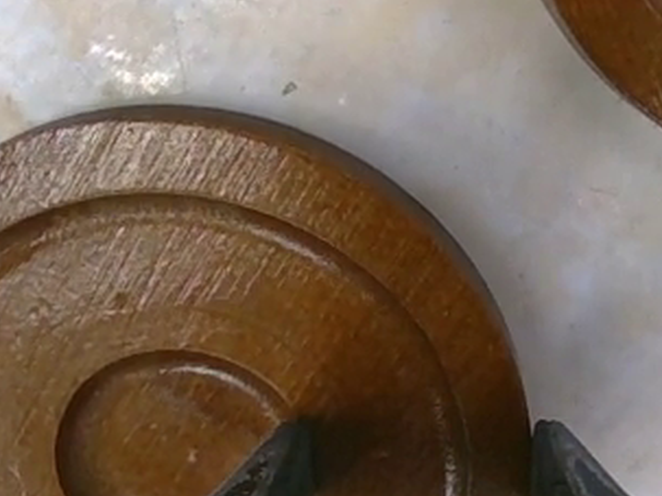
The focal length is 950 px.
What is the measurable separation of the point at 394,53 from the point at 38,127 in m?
0.051

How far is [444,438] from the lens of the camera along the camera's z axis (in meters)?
0.144

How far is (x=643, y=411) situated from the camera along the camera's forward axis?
15.0cm

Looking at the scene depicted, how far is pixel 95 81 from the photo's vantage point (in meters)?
0.143

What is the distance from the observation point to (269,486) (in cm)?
11.2

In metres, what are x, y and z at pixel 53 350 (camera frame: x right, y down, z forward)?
(-0.040, 0.015, 0.145)

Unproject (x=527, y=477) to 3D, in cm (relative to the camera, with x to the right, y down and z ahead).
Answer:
(3.1, 3.6, 14.4)

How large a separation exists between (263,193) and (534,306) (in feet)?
0.151

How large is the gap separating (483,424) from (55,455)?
0.217 ft

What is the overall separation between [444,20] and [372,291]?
1.58 inches

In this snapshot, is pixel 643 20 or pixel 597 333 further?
pixel 597 333

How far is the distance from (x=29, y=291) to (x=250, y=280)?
0.032 m

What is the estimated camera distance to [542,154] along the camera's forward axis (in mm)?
140

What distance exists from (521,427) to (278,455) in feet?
0.131

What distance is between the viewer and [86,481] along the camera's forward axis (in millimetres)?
152

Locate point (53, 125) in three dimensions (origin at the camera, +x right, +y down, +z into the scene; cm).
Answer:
(-3.8, -1.7, 14.0)

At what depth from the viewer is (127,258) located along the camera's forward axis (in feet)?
0.461

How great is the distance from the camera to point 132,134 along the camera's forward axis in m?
0.136

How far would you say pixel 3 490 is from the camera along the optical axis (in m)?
0.152

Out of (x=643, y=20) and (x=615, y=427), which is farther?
(x=615, y=427)
